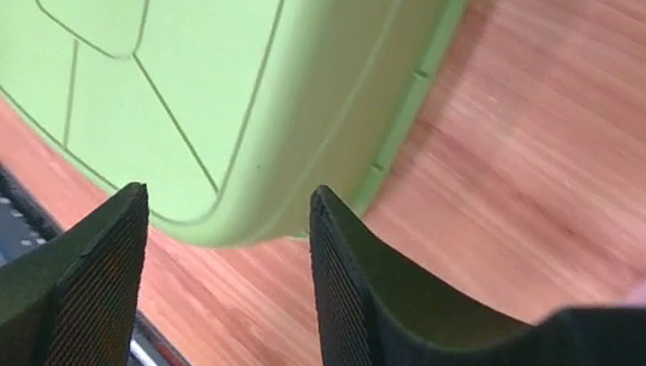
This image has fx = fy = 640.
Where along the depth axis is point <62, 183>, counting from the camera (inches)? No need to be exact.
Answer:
approximately 19 inches
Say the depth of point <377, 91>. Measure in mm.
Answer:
approximately 266 millimeters
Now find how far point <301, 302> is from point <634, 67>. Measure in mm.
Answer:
approximately 214 millimeters
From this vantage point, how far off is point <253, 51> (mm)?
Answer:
approximately 227 millimeters
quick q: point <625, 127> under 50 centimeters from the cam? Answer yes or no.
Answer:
yes
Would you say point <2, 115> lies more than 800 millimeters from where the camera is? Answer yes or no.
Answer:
no
